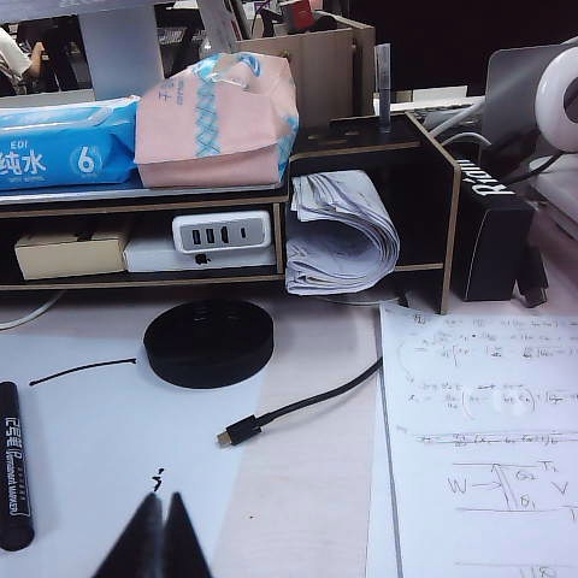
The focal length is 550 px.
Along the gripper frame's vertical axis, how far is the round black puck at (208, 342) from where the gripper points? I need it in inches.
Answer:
Down 6.8 inches.
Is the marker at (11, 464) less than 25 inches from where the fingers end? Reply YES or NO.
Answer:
YES.
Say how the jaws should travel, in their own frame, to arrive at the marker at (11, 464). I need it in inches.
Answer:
Left 4.5 inches, down 6.7 inches, forward 6.0 inches.
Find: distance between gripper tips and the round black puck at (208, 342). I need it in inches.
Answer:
~12.7 inches.
